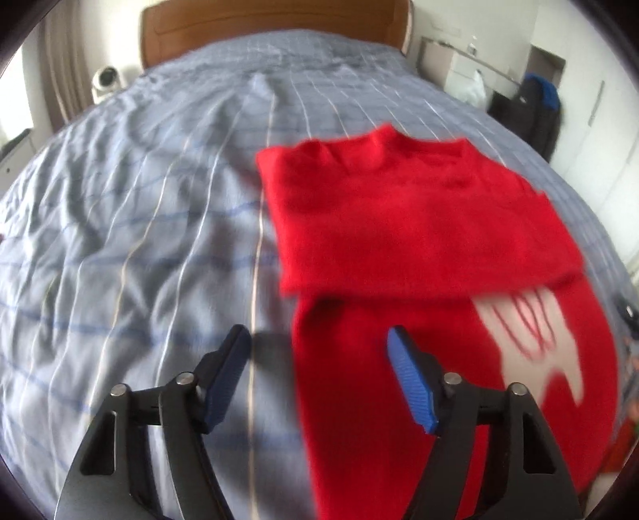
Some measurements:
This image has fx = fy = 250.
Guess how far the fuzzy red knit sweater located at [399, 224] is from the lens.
16.2 cm

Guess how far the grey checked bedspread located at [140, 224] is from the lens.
15.7 cm

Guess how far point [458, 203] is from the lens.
18.5 cm

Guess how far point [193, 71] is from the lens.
64.3 cm

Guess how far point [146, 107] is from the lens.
36.3 cm

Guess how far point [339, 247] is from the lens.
14.7 cm

